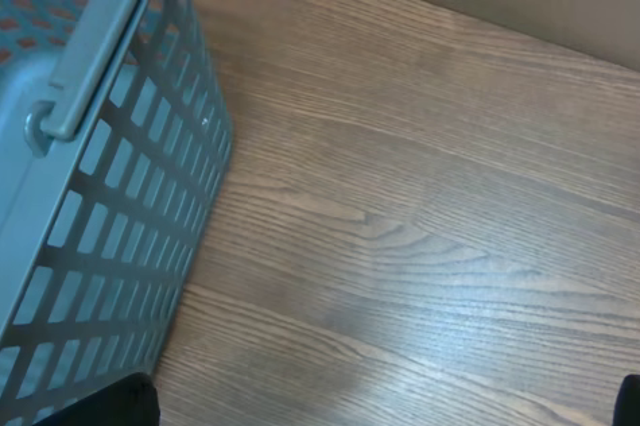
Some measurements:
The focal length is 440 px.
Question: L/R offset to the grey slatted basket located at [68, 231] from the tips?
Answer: 145 millimetres left.

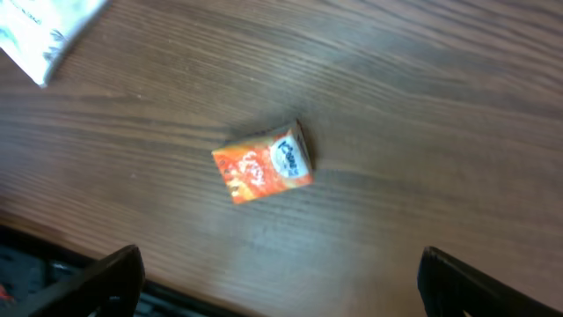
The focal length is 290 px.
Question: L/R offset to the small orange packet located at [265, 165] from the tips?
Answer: 12 millimetres left.

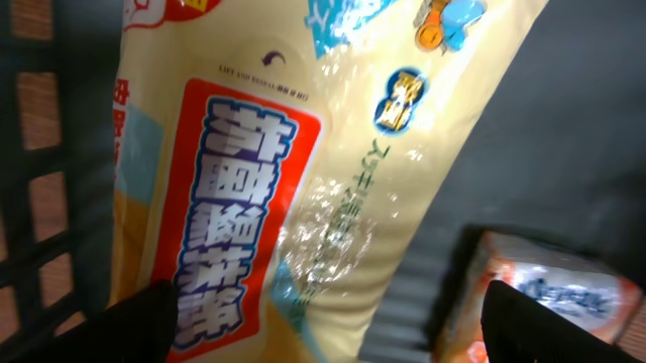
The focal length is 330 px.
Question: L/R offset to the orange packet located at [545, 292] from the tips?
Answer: 88 millimetres right.

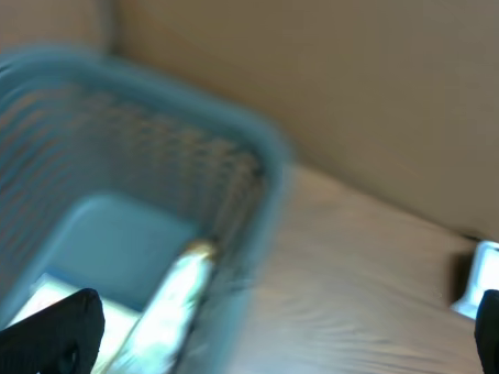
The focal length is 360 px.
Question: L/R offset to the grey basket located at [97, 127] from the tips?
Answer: 222 millimetres left.

